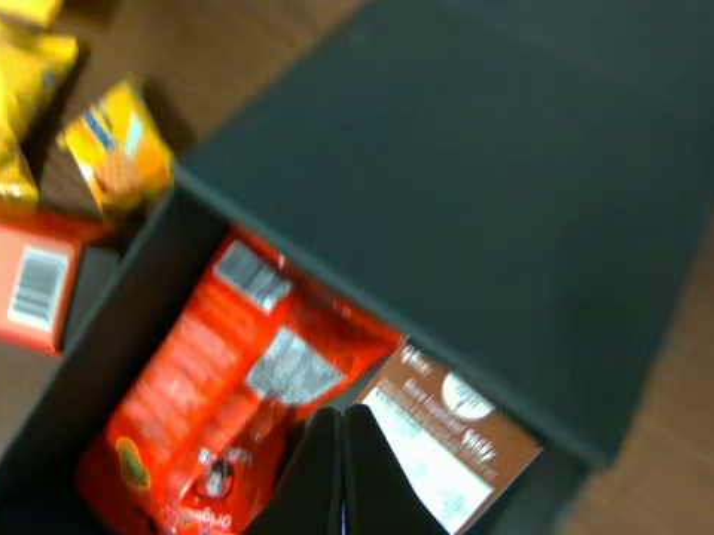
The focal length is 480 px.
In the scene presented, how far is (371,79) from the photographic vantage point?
0.776ft

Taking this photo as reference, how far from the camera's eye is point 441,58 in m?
0.247

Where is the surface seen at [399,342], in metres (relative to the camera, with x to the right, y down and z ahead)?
(0.020, 0.037, 0.237)

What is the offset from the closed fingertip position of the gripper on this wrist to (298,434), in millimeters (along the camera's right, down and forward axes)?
(-25, 50, 147)

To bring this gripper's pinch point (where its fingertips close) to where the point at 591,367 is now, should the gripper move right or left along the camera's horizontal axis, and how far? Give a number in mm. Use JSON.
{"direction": "right", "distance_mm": 89}

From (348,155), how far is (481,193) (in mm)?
60

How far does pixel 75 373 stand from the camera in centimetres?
21.2

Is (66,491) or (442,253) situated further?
(66,491)

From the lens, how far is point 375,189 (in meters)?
0.206

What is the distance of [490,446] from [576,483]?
0.169 ft

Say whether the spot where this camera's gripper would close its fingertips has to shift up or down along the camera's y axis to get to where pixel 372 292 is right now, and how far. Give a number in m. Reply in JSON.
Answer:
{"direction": "up", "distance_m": 0.025}

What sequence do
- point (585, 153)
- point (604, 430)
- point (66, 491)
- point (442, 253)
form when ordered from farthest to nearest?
point (66, 491), point (585, 153), point (442, 253), point (604, 430)

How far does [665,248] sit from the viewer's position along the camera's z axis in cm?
20.7

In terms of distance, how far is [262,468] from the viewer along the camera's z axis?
0.232m

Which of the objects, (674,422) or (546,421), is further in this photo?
(674,422)

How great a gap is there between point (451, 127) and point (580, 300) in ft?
0.318

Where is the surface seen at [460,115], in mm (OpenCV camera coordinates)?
(49, -73, 231)

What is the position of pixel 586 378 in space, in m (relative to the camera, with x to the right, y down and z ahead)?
(0.082, 0.040, 0.177)

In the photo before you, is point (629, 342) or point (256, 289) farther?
point (256, 289)

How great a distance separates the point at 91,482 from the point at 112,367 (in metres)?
0.068

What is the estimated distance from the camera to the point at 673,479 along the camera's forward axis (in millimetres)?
234

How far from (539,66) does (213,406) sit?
23.7 centimetres

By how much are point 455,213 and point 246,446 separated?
0.475 feet

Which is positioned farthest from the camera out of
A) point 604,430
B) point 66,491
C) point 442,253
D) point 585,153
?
point 66,491

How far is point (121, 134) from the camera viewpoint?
0.889 ft

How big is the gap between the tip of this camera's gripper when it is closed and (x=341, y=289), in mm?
96

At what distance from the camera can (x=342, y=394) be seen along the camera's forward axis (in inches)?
9.34
